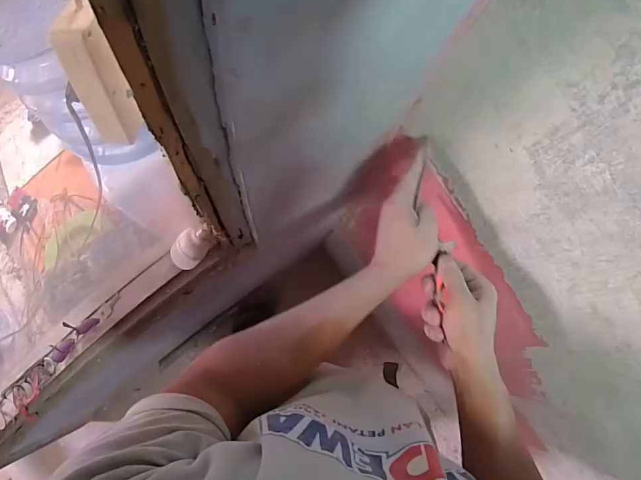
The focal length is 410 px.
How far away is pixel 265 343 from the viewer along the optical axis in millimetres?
400

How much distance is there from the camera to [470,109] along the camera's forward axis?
1.377ft

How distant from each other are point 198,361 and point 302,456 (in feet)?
0.548

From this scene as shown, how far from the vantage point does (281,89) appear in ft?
0.985

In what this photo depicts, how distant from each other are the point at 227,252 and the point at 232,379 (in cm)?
40.0

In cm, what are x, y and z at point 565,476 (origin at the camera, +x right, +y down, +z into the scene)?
(53.5, 53.3, 68.9)

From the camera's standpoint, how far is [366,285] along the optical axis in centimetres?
44.6

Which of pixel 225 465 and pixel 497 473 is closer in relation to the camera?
pixel 225 465

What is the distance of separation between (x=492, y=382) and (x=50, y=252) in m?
0.968

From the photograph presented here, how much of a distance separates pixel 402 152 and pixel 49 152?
954mm

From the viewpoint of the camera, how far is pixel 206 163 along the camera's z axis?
38.7cm

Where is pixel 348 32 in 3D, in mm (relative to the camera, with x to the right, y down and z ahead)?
(14, -149, 268)

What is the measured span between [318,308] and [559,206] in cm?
27.7

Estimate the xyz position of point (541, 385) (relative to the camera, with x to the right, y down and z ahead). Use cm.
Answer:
(38.0, 25.3, 61.0)

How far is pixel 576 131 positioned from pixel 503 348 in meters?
0.476

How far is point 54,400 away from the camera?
2.250 feet

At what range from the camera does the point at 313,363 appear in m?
0.424

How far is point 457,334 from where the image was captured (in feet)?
1.353

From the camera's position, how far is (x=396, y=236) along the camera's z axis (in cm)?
45.7
